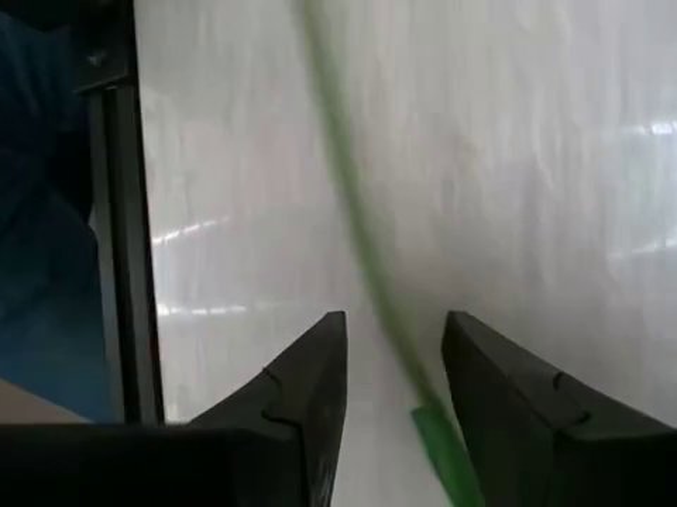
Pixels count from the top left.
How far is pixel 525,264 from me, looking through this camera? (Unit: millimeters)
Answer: 98
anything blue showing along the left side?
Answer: Yes, there's a dark blue area.
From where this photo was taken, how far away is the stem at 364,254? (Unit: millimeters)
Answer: 112
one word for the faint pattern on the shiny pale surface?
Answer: Streaks
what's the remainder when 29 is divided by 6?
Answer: The remainder is 5.
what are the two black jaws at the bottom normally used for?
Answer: Gripping and holding objects
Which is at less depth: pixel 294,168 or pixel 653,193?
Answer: pixel 653,193
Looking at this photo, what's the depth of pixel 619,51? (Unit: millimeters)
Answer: 92
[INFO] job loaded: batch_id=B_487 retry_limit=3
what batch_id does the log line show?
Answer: The batch_id is B_487.
